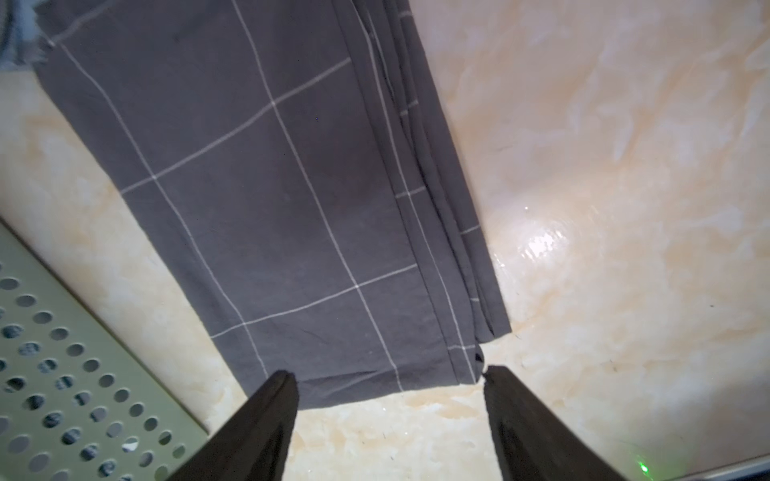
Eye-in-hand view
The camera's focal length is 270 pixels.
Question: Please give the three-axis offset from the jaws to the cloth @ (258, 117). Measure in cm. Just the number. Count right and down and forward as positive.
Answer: -6.9, -7.8, +9.2

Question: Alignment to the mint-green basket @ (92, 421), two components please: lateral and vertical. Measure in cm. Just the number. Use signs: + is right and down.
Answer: -21.6, +11.3

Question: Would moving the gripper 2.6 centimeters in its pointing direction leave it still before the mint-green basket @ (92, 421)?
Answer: Yes.

